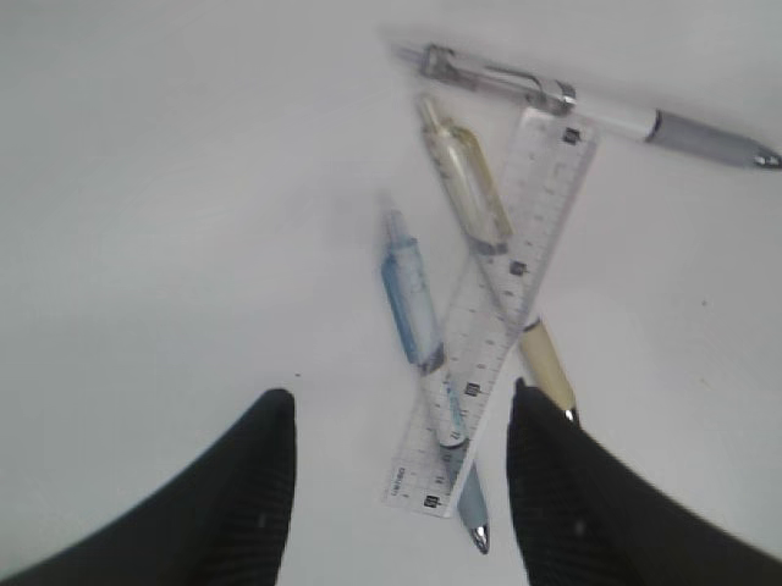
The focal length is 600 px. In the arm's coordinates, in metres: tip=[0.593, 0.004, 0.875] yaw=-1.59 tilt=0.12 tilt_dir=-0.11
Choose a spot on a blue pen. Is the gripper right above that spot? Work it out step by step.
Blue pen: at (412, 300)
Where the gripper would land: (395, 288)
Offset right in the picture ≈ 0.006 m
Offset up in the picture ≈ -0.006 m
Picture right, in the arm's axes = (cos(yaw), sin(yaw)) = (cos(-1.59), sin(-1.59)) = (-0.019, -1.000)
Picture up, in the arm's axes = (-sin(yaw), cos(yaw)) = (1.000, -0.019)
Move = offset right × picture right + offset up × picture up = 0.006 × (-0.019, -1.000) + (-0.006) × (1.000, -0.019) = (-0.006, -0.006) m
New position = tip + move = (0.593, 0.004) + (-0.006, -0.006) = (0.587, -0.002) m
Distance to move = √((-0.006)² + (-0.006)²) = 0.008 m
Lined up (within 0.02 m)? 0.008 < 0.02, so yes
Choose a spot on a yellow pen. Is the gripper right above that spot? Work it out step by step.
Yellow pen: at (468, 183)
Where the gripper would land: (395, 288)
Offset right in the picture ≈ 0.025 m
Offset up in the picture ≈ 0.038 m
Picture right, in the arm's axes = (cos(yaw), sin(yaw)) = (cos(-1.59), sin(-1.59)) = (-0.019, -1.000)
Picture up, in the arm's axes = (-sin(yaw), cos(yaw)) = (1.000, -0.019)
Move = offset right × picture right + offset up × picture up = 0.025 × (-0.019, -1.000) + 0.038 × (1.000, -0.019) = (0.038, -0.026) m
New position = tip + move = (0.593, 0.004) + (0.038, -0.026) = (0.631, -0.022) m
Distance to move = √(0.038² + (-0.026)²) = 0.046 m
Lined up (within 0.02 m)? 0.046 ≥ 0.02, so no
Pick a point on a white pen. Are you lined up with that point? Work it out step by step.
White pen: at (588, 105)
Where the gripper would land: (395, 288)
Offset right in the picture ≈ 0.066 m
Offset up in the picture ≈ 0.065 m
Picture right, in the arm's axes = (cos(yaw), sin(yaw)) = (cos(-1.59), sin(-1.59)) = (-0.019, -1.000)
Picture up, in the arm's axes = (-sin(yaw), cos(yaw)) = (1.000, -0.019)
Move = offset right × picture right + offset up × picture up = 0.066 × (-0.019, -1.000) + 0.065 × (1.000, -0.019) = (0.064, -0.067) m
New position = tip + move = (0.593, 0.004) + (0.064, -0.067) = (0.657, -0.063) m
Distance to move = √(0.064² + (-0.067)²) = 0.093 m
Lined up (within 0.02 m)? 0.093 ≥ 0.02, so no
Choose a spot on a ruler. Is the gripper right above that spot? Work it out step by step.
Ruler: at (501, 318)
Where the gripper would land: (395, 288)
Offset right in the picture ≈ 0.040 m
Offset up in the picture ≈ -0.013 m
Picture right, in the arm's axes = (cos(yaw), sin(yaw)) = (cos(-1.59), sin(-1.59)) = (-0.019, -1.000)
Picture up, in the arm's axes = (-sin(yaw), cos(yaw)) = (1.000, -0.019)
Move = offset right × picture right + offset up × picture up = 0.040 × (-0.019, -1.000) + (-0.013) × (1.000, -0.019) = (-0.014, -0.040) m
New position = tip + move = (0.593, 0.004) + (-0.014, -0.040) = (0.579, -0.036) m
Distance to move = √((-0.014)² + (-0.040)²) = 0.042 m
Lined up (within 0.02 m)? 0.042 ≥ 0.02, so no
